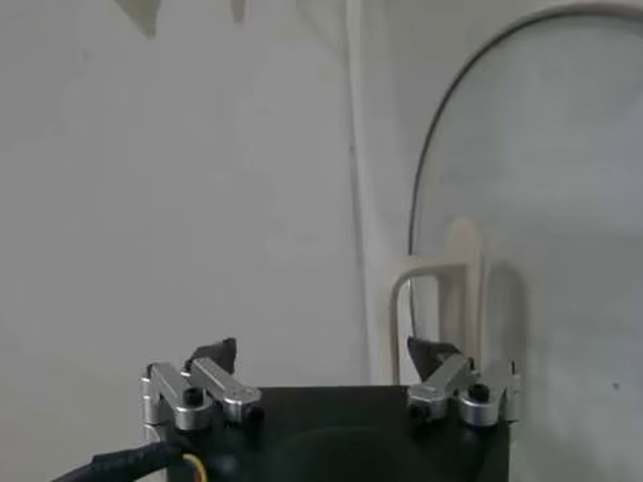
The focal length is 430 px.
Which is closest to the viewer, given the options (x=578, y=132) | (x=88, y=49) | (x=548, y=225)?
(x=578, y=132)

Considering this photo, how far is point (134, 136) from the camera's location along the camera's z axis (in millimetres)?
516

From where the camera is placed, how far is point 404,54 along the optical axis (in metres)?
0.345

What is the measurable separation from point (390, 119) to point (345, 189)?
0.171 meters

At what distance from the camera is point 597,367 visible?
0.554 ft

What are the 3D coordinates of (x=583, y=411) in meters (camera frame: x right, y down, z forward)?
(0.106, 0.069, 0.178)

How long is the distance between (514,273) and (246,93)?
0.416m

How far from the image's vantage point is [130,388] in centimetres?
53.6

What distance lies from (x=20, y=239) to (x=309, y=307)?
36.9 cm

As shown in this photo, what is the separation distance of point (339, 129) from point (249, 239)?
0.180 meters

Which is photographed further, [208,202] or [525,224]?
[208,202]

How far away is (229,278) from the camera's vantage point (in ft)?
1.781

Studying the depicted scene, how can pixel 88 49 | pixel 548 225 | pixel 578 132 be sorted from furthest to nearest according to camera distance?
pixel 88 49
pixel 548 225
pixel 578 132

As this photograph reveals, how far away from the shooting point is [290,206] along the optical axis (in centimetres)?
54.7

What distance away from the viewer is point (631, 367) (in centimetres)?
15.3

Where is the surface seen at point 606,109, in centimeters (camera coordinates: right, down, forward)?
(9.9, -4.6, 15.4)

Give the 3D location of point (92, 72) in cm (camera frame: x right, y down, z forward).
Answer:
(-27.7, -20.3, 50.4)

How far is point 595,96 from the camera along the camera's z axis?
15.9cm

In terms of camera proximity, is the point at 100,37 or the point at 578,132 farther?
the point at 100,37

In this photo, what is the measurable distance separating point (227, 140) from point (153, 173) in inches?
3.91

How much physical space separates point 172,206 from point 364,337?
0.981 feet

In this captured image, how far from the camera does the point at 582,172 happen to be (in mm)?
168

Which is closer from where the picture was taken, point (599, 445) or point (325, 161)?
point (599, 445)
